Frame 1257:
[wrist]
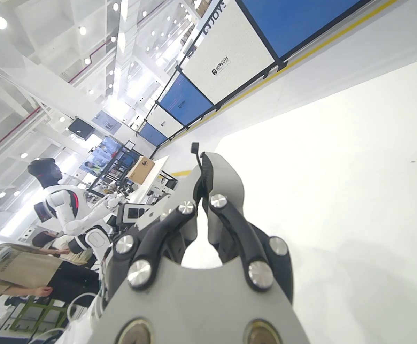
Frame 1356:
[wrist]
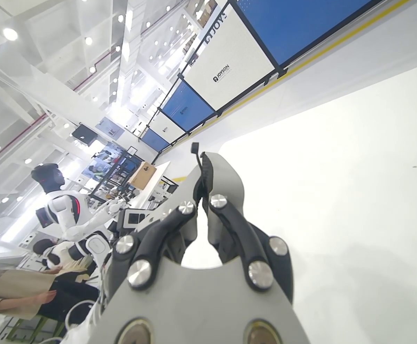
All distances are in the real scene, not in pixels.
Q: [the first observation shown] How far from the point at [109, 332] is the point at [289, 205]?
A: That's roughly 32.9 centimeters.
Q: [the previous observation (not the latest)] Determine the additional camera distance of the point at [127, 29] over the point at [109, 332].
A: About 368.1 centimeters.
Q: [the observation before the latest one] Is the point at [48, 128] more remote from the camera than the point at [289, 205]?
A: yes
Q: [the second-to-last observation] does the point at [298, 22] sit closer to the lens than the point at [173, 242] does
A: no
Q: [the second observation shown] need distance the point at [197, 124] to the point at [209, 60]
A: I'd say 149.9 centimeters.
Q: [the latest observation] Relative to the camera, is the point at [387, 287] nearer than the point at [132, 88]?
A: yes
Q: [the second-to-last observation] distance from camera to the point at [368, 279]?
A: Its depth is about 19.2 centimeters.
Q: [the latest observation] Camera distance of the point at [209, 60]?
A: About 232.3 centimeters.
